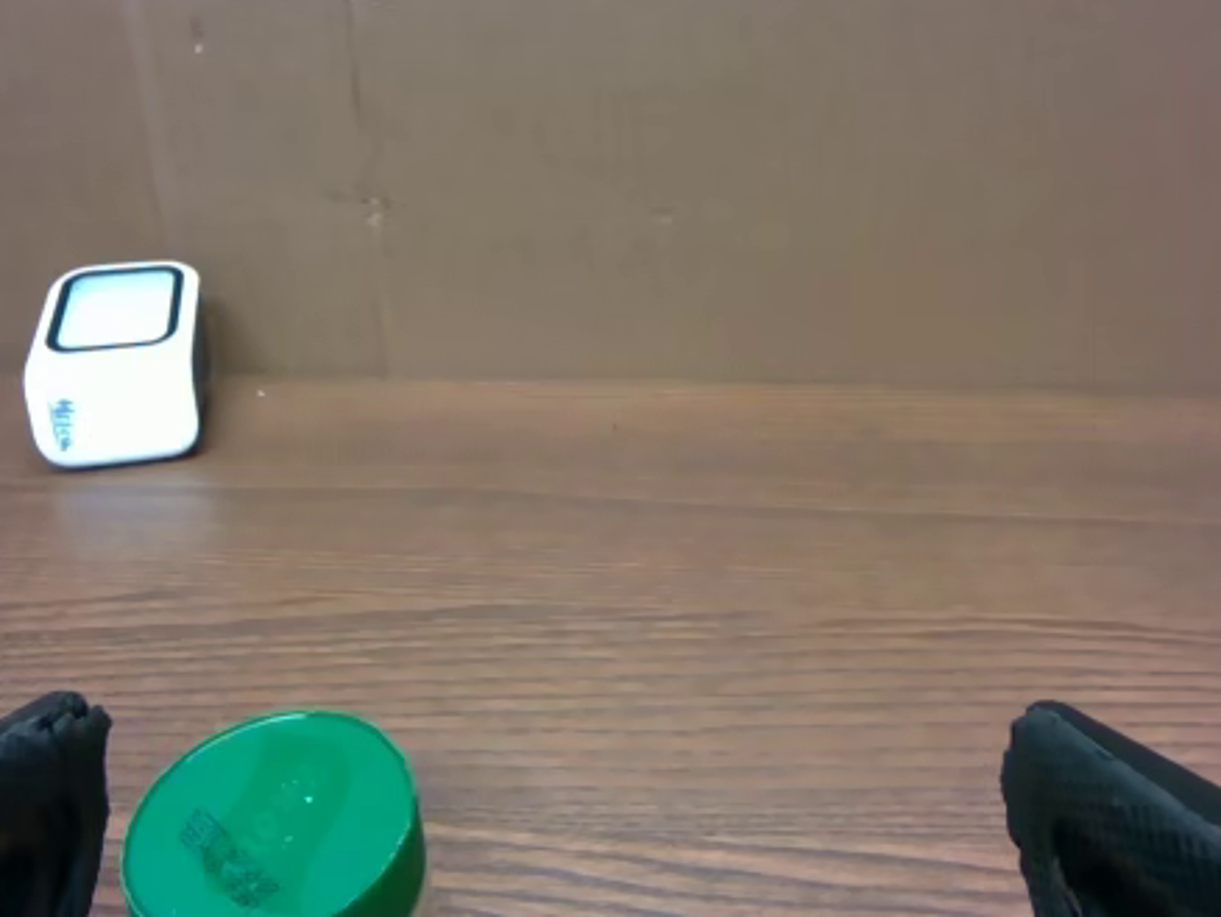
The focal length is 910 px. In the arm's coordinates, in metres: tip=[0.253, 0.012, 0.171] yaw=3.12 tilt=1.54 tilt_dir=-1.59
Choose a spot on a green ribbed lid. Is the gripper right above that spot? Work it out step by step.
Green ribbed lid: at (277, 823)
Going straight down, the gripper lands: below the picture
Offset right in the picture ≈ -0.069 m
Offset up in the picture ≈ 0.073 m
Picture right, in the arm's axes = (cos(yaw), sin(yaw)) = (cos(3.12), sin(3.12)) = (-1.000, 0.022)
Picture up, in the arm's axes = (-sin(yaw), cos(yaw)) = (-0.022, -1.000)
Move = offset right * picture right + offset up * picture up = -0.069 * (-1.000, 0.022) + 0.073 * (-0.022, -1.000) = (0.067, -0.075) m
Goal = tip + move = (0.253, 0.012) + (0.067, -0.075) = (0.320, -0.063) m
Distance to move = sqrt(0.067^2 + (-0.075)^2) = 0.101 m
Lined up (within 0.02 m)? 0.101 >= 0.02, so no
